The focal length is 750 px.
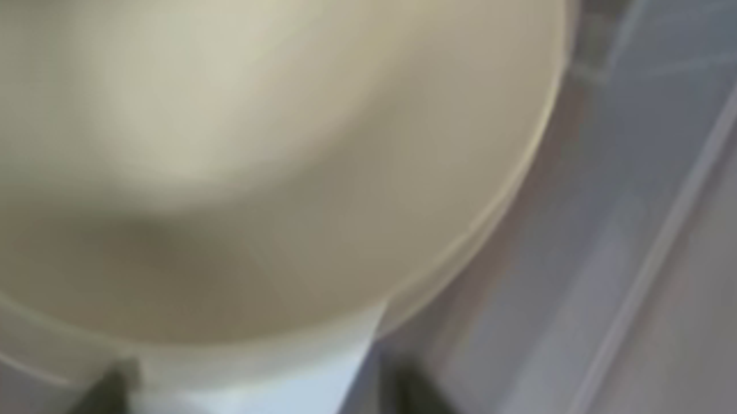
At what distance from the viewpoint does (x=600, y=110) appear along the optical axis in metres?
0.252

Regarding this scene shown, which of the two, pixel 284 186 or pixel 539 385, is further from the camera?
pixel 539 385

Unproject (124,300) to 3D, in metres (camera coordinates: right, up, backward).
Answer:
(-0.065, -0.025, -0.195)

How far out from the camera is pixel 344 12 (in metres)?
0.220

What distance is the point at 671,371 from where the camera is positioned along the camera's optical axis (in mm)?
251

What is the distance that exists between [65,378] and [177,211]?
79 mm

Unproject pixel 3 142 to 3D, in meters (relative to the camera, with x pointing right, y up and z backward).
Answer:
(-0.105, 0.018, -0.201)

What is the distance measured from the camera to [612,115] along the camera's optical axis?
25.2 cm

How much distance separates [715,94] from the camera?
0.253 meters

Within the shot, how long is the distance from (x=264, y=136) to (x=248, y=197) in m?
0.019

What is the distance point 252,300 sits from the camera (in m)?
0.204

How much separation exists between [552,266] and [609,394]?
42mm

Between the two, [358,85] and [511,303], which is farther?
[511,303]

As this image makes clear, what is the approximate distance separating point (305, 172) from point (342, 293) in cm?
3.6

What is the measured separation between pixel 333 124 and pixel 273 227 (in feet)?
0.113

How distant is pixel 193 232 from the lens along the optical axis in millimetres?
212

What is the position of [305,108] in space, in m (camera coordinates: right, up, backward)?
(-0.019, 0.029, -0.218)

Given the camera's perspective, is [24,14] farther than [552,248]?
No

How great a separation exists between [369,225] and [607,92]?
9.6 centimetres

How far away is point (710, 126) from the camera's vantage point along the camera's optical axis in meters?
0.253

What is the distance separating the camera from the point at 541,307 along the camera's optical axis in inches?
9.85
